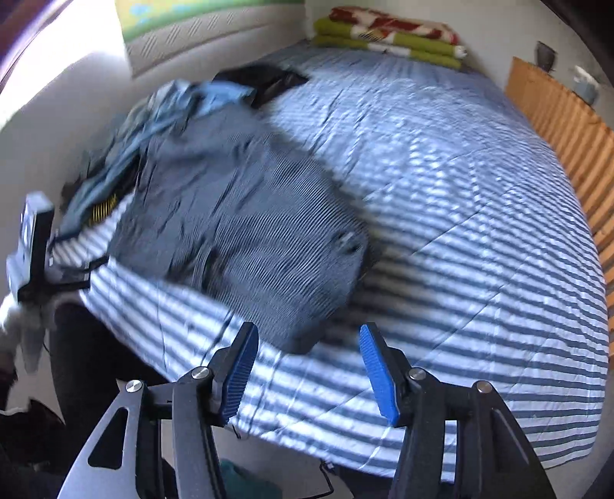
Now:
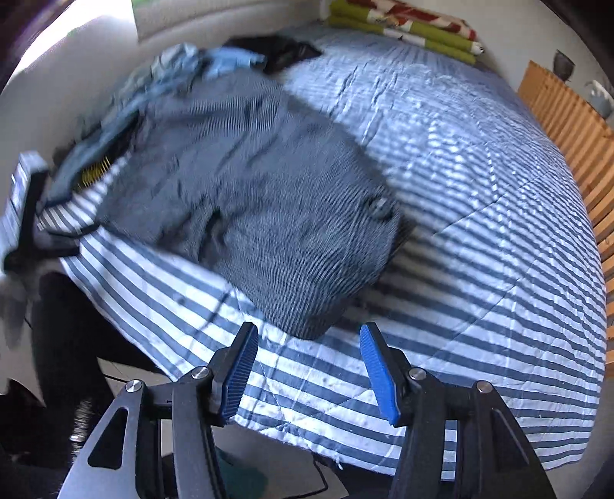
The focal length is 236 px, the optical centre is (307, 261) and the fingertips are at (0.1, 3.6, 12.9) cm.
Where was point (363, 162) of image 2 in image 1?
[336, 198]
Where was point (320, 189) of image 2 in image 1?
[298, 227]
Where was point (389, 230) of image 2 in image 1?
[354, 261]
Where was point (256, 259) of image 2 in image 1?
[249, 290]
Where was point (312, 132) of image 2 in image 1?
[293, 170]
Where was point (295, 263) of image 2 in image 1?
[280, 293]
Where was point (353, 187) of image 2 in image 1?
[325, 224]
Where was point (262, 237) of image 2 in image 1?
[253, 271]
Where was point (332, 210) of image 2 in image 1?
[308, 246]
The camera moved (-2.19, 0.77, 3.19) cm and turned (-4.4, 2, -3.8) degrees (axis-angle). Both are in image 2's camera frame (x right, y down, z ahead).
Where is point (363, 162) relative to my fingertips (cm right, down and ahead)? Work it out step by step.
In image 1: (336, 198)
Lens distortion: too large to triangulate
Estimated depth ≈ 18.1 cm
Right of the camera ≈ 4.7 cm
Down from the camera ≈ -8.3 cm
Offset = (right, down, depth) − fingertips = (4.7, -8.3, 18.1) − (0.1, 3.6, 12.9) = (4.6, -11.9, 5.2) cm
Would closing now pinch that exact spot? no
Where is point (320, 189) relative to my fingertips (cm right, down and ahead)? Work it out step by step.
In image 1: (298, 227)
Lens distortion: small
Corrected for the turn = (298, 227) rotated by (4.4, -2, 3.8) degrees = (292, 207)
Parallax in x = 292 − 320 = -28 px
Pixels from centre = 292 − 307 = -15 px
Depth = (focal length × move right − pixels from centre × move ahead) / parallax = (236 × (-2.19) − (-15) × 3.19) / (-28) = (-516.84 − (-47.85)) / (-28) = -468.99 / (-28) = 16.7 cm
Right of the camera ≈ 0.9 cm
Down from the camera ≈ -5.3 cm
Offset = (right, down, depth) − fingertips = (0.9, -5.3, 16.7) − (0.1, 3.6, 12.9) = (0.8, -8.9, 3.8) cm
Would closing now pinch that exact spot? no
